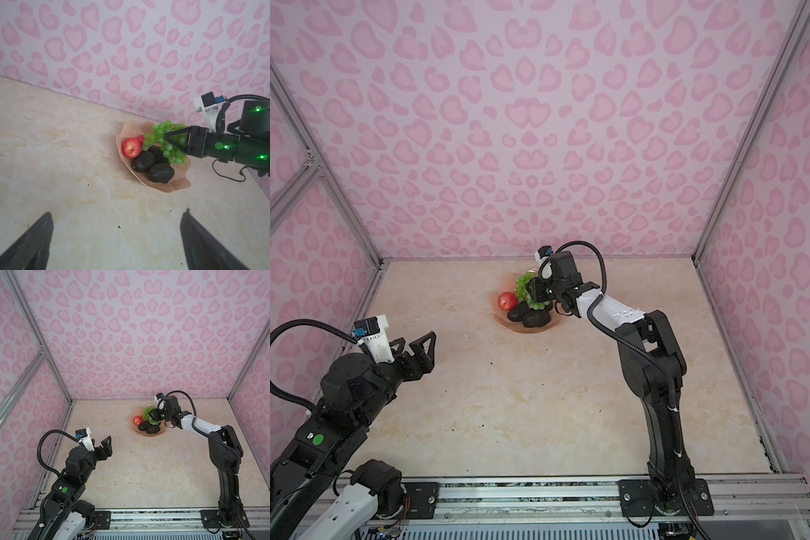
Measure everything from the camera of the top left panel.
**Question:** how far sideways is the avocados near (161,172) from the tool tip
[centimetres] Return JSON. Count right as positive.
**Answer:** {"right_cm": 13.0}

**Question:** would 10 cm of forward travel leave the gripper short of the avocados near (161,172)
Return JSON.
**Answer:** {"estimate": true}

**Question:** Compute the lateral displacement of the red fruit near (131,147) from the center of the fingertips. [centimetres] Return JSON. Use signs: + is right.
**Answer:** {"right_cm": 4.9}

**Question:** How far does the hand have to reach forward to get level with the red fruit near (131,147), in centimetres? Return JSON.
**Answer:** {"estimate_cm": 31.1}

